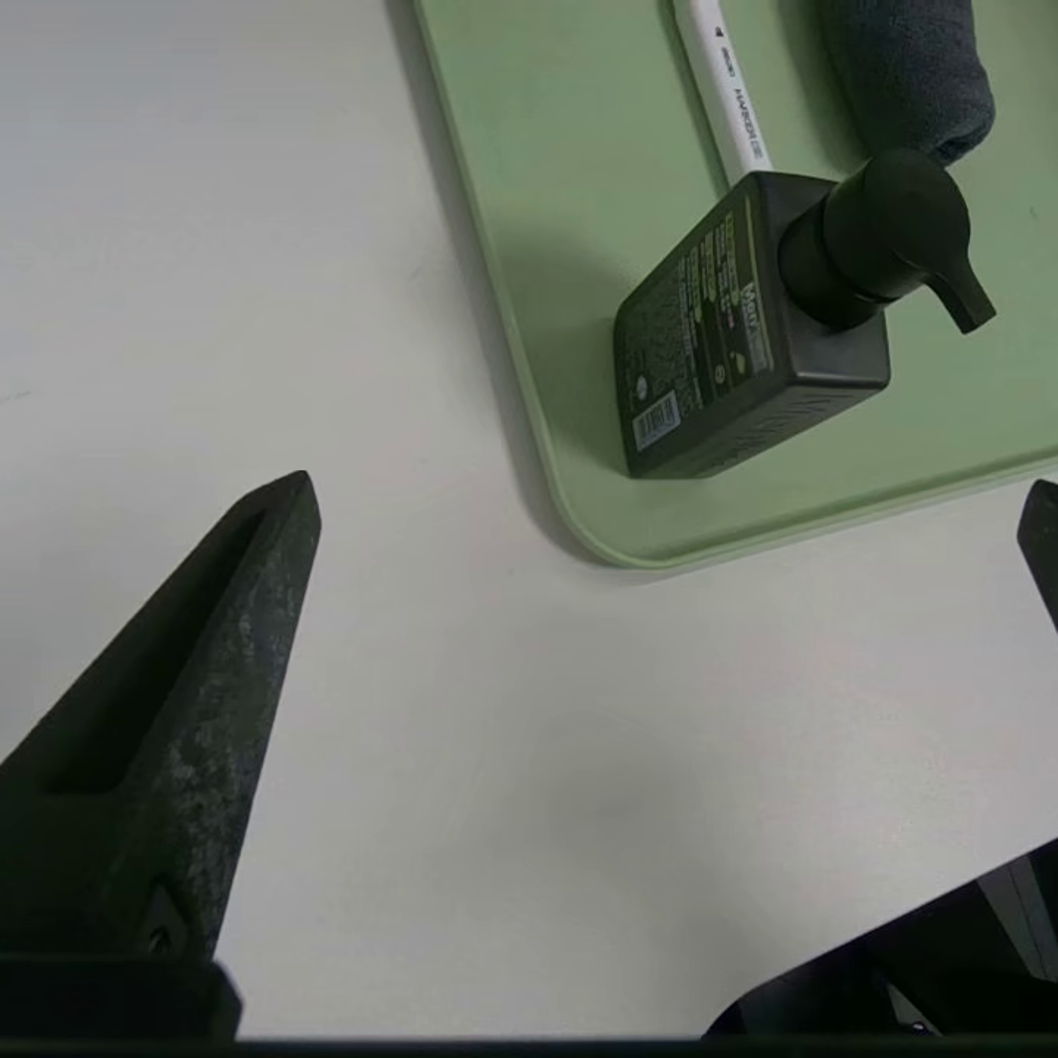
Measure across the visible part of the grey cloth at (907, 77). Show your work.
Actual size ≈ 5.3 cm
Opposite edges: (844, 91), (980, 62)
Size in the image = √((980 − 844)² + (91 − 62)²) = 139 px
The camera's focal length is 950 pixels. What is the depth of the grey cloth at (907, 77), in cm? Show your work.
Distance from the camera = focal length × actual size ÷ size in the image = 950 × 5.3 ÷ 139 = 36.2 cm
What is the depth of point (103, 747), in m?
0.080
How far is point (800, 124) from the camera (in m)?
0.393
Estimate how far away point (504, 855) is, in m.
0.291
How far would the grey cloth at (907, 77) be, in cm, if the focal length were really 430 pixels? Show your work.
Distance from the camera = focal length × actual size ÷ size in the image = 430 × 5.3 ÷ 139 = 16.4 cm
